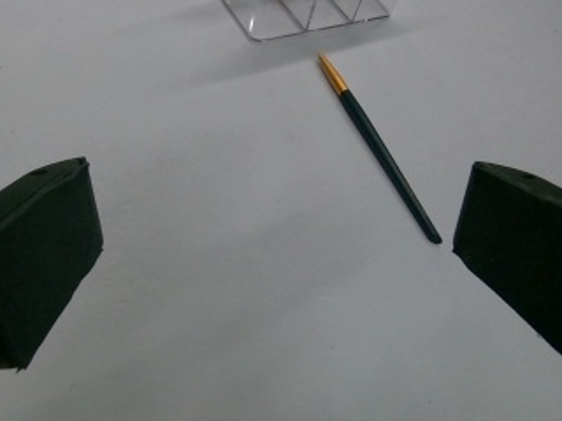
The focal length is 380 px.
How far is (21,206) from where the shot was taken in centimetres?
6.3

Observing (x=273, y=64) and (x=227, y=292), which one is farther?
(x=273, y=64)

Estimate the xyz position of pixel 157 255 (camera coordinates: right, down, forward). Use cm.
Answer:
(-5.7, 2.1, 17.2)

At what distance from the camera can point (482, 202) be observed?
0.286ft

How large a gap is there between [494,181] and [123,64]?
21.8cm

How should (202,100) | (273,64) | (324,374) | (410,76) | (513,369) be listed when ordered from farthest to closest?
(410,76), (273,64), (202,100), (513,369), (324,374)

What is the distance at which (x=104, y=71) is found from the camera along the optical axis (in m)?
0.22

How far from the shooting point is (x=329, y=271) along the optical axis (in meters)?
0.19

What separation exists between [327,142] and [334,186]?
0.03m

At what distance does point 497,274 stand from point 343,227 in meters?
0.12

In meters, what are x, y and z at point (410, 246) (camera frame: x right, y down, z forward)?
(0.067, 0.019, 0.205)

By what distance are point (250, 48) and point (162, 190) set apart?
0.416 feet

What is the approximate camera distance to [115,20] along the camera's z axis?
244mm

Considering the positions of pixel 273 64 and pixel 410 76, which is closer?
pixel 273 64

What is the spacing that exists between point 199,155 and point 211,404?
0.12 m

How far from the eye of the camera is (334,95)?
0.25 metres

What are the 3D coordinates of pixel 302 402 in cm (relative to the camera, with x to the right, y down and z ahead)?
(0.9, 7.8, 15.5)

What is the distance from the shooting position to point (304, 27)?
275 millimetres

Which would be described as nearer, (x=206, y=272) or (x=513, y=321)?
(x=206, y=272)

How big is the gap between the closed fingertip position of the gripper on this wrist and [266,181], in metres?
0.10

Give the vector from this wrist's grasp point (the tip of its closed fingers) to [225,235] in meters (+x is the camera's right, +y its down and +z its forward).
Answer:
(-0.025, 0.017, 0.077)

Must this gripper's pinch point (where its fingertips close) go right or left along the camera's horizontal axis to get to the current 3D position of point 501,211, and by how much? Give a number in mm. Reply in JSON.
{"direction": "right", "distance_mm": 48}

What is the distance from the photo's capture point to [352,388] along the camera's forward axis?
16.3 cm

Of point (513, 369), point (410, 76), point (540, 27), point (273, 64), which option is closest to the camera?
point (513, 369)

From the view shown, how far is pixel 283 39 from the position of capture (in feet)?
0.88

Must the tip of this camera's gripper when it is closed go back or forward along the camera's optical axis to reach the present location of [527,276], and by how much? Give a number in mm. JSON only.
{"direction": "back", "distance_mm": 30}

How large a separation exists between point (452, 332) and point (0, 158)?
9.26 inches
